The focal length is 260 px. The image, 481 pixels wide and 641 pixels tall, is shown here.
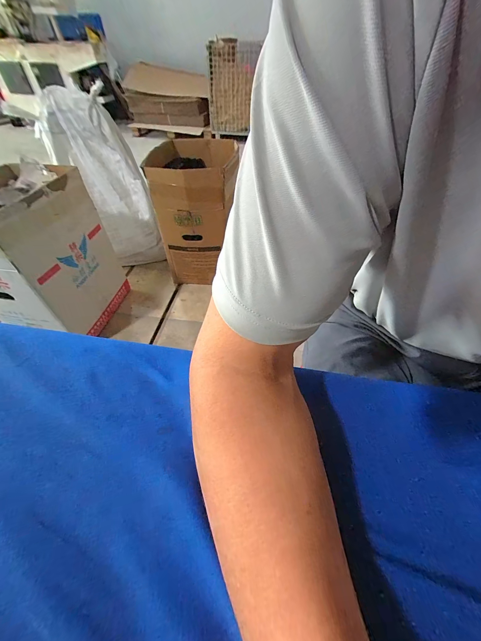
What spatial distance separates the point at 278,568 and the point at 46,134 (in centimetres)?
153.7

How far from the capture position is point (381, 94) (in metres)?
0.094

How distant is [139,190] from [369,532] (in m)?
1.466

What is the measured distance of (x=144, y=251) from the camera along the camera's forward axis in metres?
1.355

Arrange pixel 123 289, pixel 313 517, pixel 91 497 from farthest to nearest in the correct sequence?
pixel 123 289 > pixel 91 497 > pixel 313 517

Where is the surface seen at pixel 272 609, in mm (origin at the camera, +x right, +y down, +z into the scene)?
(15, 132, 117)

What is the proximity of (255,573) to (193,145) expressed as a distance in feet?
4.740

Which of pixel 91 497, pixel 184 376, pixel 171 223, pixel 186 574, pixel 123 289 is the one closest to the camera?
pixel 186 574

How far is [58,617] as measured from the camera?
0.146 metres

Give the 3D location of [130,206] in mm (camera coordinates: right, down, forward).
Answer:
(-543, -559, 1268)

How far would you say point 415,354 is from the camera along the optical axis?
0.361 meters

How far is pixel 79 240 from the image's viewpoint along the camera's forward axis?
0.911 metres

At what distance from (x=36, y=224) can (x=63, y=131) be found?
630mm

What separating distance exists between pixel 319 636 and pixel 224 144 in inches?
60.11

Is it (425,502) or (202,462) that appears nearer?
(202,462)

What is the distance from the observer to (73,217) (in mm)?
865

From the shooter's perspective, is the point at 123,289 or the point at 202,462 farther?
the point at 123,289

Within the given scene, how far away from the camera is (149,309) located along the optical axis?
1.182 metres

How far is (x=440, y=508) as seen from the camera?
0.636ft

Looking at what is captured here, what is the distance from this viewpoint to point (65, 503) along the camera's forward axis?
0.185 meters

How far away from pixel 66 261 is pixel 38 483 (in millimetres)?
866

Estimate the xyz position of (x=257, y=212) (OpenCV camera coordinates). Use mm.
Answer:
(9, -59, 141)

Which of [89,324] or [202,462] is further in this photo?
[89,324]
